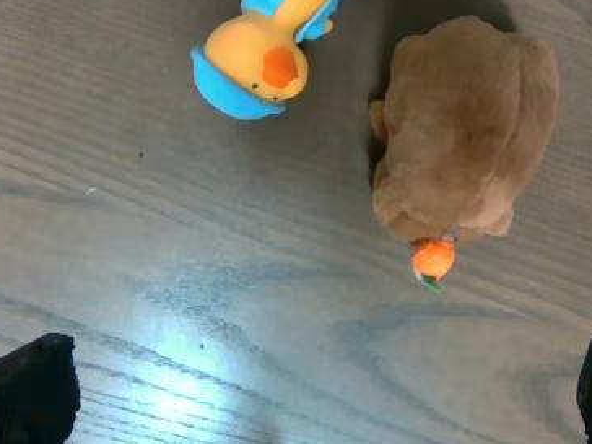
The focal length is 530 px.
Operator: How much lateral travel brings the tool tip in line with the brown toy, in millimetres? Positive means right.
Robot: 61
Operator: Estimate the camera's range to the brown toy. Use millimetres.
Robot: 224
